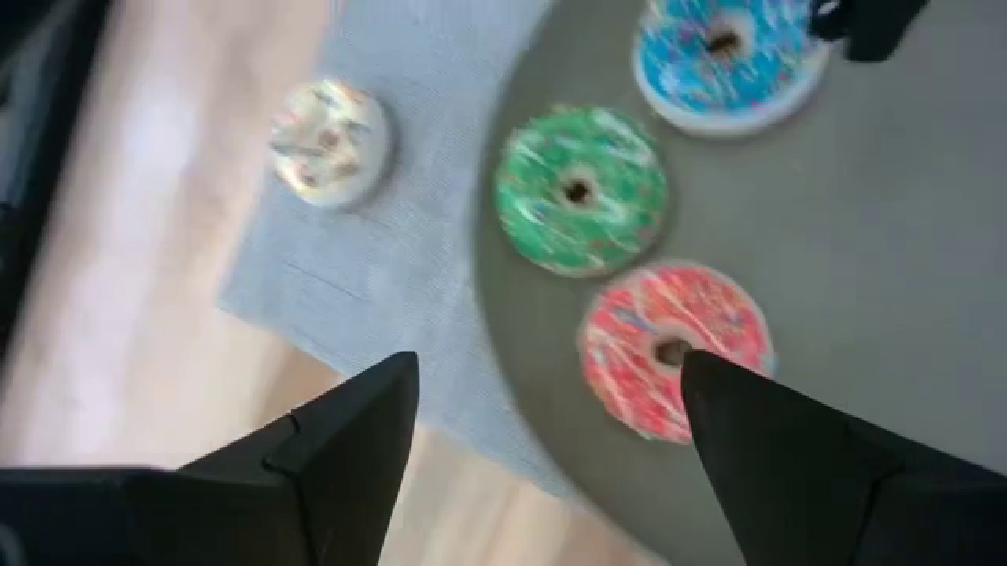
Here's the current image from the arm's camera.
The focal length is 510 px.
Is the green donut at column 582, row 191 too broad to fit between fingers with a 2 cm opening?
Answer:
yes
To put the grey plate at column 841, row 211 where the red donut at column 672, row 308 is, should it go right or left in the photo?
Answer:
left
To bring the red donut at column 672, row 308 over to the green donut at column 582, row 191, does the robot need to move it down or up in the image?
Answer:
up
Down or up in the picture: which way must the grey plate at column 841, row 211 go to end up at the red donut at column 672, row 308?
Answer:
down
Getting the green donut at column 582, row 191 to the grey plate at column 841, row 211 means moving it which way on screen, right or left?
Answer:
right
